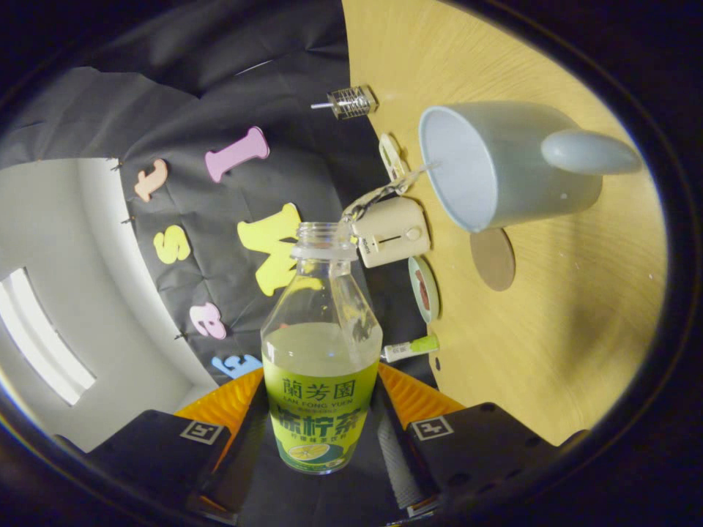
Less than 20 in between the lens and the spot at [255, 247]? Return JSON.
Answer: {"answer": false}
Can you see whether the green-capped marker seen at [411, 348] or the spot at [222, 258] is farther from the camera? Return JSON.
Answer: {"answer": "spot at [222, 258]"}
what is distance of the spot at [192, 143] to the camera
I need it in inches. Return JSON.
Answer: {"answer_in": 27.7}
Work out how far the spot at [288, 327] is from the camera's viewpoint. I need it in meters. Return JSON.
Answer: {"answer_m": 0.098}
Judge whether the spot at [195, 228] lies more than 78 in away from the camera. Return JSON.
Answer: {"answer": false}
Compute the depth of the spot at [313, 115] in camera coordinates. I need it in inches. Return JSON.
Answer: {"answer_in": 25.9}
